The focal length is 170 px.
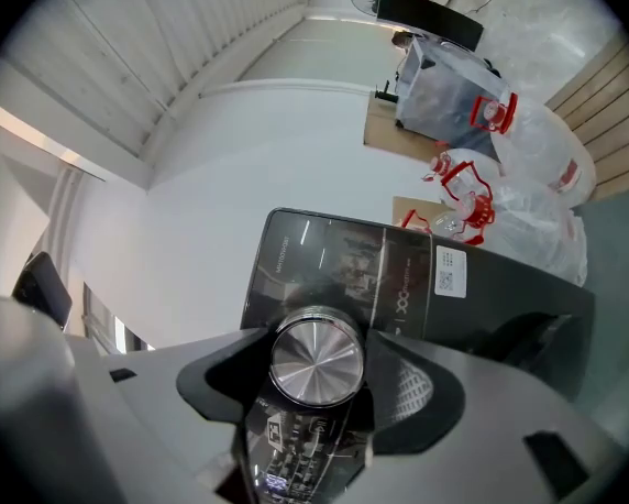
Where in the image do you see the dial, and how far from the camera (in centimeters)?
(316, 357), 10.0 centimeters

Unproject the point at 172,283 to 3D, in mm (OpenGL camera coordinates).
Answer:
(-974, -212, -934)

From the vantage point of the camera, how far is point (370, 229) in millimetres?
131

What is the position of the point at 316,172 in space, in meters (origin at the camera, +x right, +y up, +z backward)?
(0.008, 0.501, -0.985)

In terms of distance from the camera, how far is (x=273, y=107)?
1.11 meters

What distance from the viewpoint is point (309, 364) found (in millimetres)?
100

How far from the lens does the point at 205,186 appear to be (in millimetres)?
1019

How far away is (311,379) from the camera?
9.9 centimetres

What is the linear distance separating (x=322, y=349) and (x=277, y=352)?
0.03 m

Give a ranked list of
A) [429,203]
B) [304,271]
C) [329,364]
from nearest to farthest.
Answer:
[329,364] → [304,271] → [429,203]

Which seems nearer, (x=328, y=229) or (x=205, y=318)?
(x=328, y=229)

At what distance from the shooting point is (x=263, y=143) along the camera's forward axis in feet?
3.43

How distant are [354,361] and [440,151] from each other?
1.48 metres

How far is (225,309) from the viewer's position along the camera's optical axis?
0.89m

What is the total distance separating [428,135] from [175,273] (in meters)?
2.05

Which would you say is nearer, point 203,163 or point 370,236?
point 370,236

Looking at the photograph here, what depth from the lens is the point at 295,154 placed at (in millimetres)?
1014

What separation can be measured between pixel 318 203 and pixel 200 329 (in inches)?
42.32
